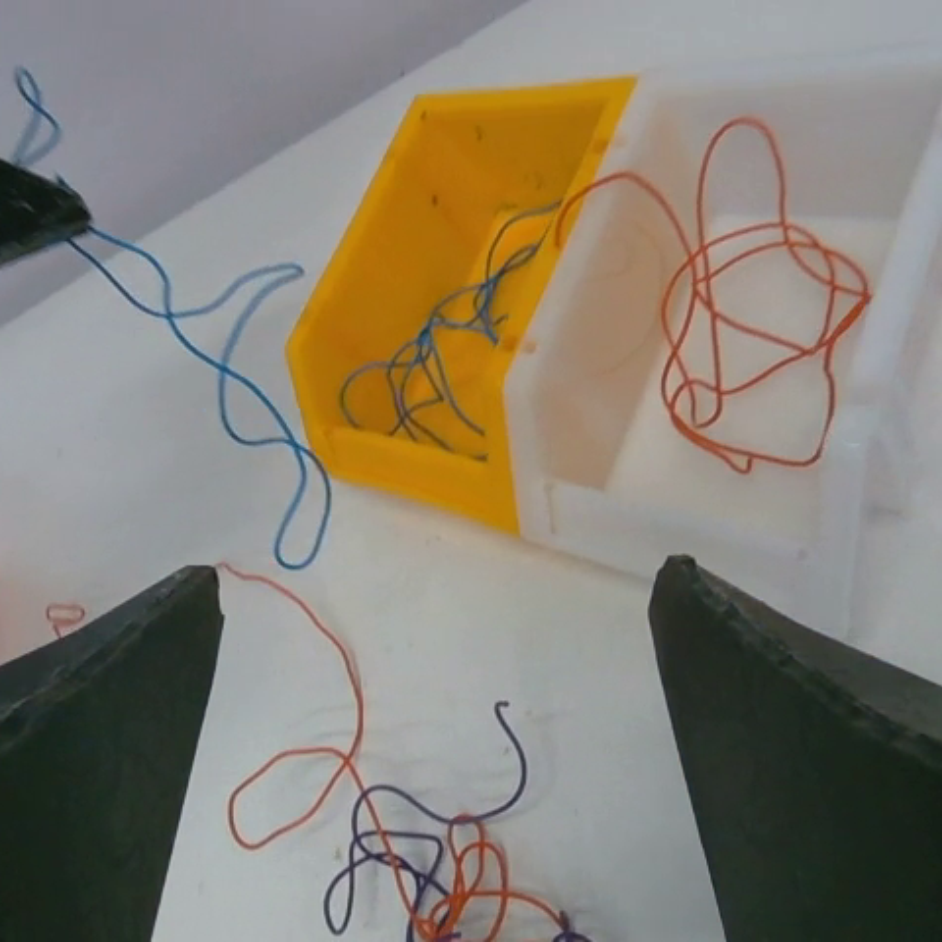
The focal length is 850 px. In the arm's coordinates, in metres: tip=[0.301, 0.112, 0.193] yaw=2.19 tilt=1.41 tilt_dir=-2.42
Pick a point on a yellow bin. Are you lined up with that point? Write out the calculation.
Yellow bin: at (495, 152)
Spot straight below the gripper: (726, 749)
Offset right in the image ~ -0.051 m
Offset up in the image ~ 0.268 m
Image right, in the arm's axes = (cos(yaw), sin(yaw)) = (cos(2.19), sin(2.19)) = (-0.580, 0.814)
Image up, in the arm's axes = (-sin(yaw), cos(yaw)) = (-0.814, -0.580)
Move = offset right * image right + offset up * image up = -0.051 * (-0.580, 0.814) + 0.268 * (-0.814, -0.580) = (-0.189, -0.197) m
Target = tip + move = (0.301, 0.112) + (-0.189, -0.197) = (0.112, -0.085) m
Distance to move = sqrt((-0.189)**2 + (-0.197)**2) = 0.273 m
Lined up (within 0.02 m)? 0.273 >= 0.02, so no
